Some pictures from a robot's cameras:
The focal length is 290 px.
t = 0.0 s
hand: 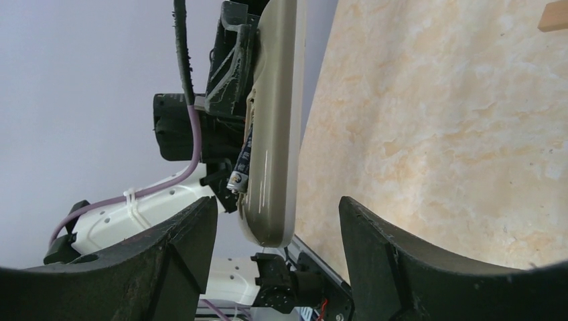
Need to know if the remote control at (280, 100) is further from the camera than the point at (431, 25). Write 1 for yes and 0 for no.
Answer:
0
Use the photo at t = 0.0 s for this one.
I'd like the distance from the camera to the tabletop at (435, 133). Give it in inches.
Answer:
From the lens, the tabletop at (435, 133) is about 15.7 in away.
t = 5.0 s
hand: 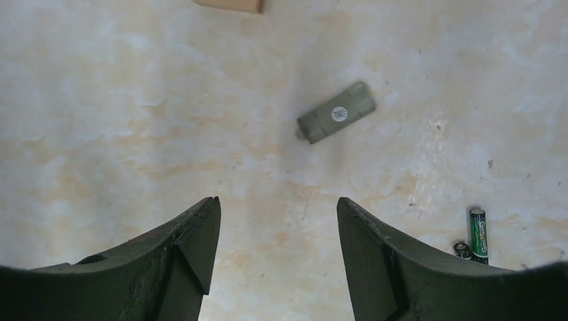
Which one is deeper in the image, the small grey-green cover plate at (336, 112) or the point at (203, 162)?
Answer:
Seen from the camera, of the point at (203, 162) and the small grey-green cover plate at (336, 112) the further one is the point at (203, 162).
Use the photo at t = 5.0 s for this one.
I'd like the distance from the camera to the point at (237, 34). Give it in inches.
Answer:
The range from the camera to the point at (237, 34) is 8.7 in.
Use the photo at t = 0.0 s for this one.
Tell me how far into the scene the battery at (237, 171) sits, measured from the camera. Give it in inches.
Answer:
Seen from the camera, the battery at (237, 171) lies at a depth of 5.8 in.
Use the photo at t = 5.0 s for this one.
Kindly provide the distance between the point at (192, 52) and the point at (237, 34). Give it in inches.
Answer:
The straight-line distance between the point at (192, 52) and the point at (237, 34) is 1.6 in.
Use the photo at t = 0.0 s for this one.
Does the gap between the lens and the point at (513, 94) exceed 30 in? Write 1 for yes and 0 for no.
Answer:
0
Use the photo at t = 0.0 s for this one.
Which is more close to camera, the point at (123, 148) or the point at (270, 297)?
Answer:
Out of the point at (123, 148) and the point at (270, 297), closest to the camera is the point at (270, 297).
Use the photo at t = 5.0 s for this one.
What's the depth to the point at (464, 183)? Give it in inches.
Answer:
In camera coordinates, the point at (464, 183) has a depth of 8.2 in.
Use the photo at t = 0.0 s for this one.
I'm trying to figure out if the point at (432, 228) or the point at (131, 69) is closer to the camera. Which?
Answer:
Of the point at (432, 228) and the point at (131, 69), the lower depth value goes to the point at (432, 228).
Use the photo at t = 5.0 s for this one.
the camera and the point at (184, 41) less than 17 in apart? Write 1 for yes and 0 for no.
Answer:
1
